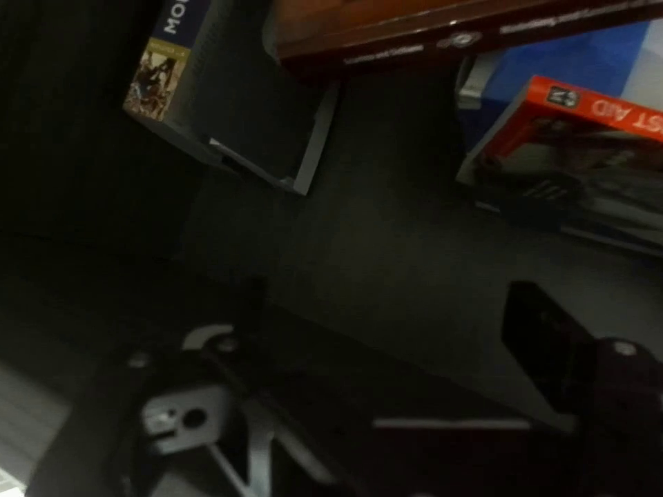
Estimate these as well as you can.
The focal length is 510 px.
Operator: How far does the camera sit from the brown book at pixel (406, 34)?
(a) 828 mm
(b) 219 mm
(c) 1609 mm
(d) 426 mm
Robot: b
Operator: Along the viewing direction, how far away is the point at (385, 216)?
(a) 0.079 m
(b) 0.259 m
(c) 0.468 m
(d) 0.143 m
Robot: c
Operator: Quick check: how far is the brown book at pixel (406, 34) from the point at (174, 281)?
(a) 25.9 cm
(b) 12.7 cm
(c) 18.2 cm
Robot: a
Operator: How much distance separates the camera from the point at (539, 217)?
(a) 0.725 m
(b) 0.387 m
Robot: b
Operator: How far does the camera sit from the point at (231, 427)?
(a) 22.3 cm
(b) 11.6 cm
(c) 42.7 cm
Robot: b
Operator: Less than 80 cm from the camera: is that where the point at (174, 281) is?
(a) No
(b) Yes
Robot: b
